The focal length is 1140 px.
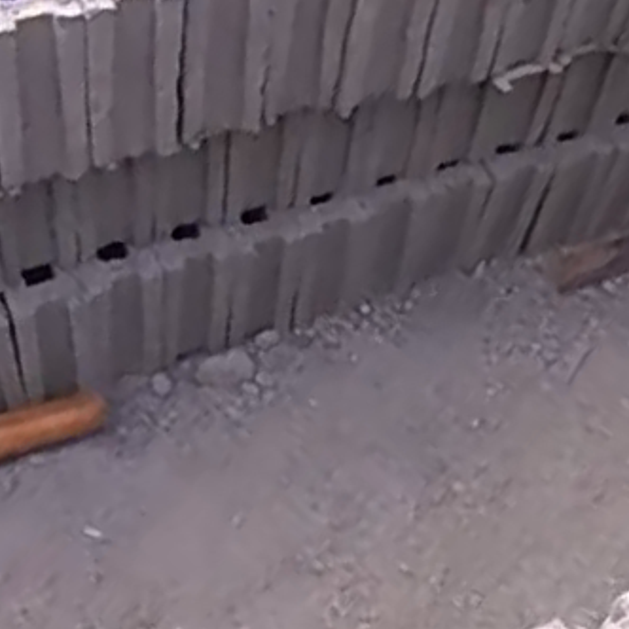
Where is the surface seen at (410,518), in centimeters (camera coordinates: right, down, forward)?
(12.2, 26.0, 146.8)

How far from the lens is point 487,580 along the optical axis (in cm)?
141.4

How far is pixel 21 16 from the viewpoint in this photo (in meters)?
1.051

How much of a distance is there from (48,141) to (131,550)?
1.746 feet

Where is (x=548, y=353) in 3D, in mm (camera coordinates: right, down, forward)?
(335, 56, 1651)

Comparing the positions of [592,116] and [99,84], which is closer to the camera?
[99,84]

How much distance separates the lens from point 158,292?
1.436m

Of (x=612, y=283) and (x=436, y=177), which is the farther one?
(x=612, y=283)

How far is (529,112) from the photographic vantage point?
1512 mm

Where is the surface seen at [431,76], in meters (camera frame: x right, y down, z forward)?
(0.137, -0.281, 1.355)

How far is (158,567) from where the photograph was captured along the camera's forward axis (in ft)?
4.549

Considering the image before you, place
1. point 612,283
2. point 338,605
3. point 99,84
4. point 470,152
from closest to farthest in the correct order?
point 99,84 < point 338,605 < point 470,152 < point 612,283

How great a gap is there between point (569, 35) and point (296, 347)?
1.843 ft

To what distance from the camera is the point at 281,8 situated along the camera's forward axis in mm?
1164

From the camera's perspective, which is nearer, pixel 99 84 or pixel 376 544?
pixel 99 84

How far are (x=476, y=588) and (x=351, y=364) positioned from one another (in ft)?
1.198

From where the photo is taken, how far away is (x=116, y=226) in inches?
54.78

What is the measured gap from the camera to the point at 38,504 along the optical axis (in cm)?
142.0

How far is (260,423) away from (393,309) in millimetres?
266

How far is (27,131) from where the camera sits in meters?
1.121

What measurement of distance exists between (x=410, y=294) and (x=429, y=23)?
1.645 ft

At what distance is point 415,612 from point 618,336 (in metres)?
0.550

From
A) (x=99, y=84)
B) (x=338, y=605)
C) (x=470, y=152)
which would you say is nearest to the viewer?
(x=99, y=84)
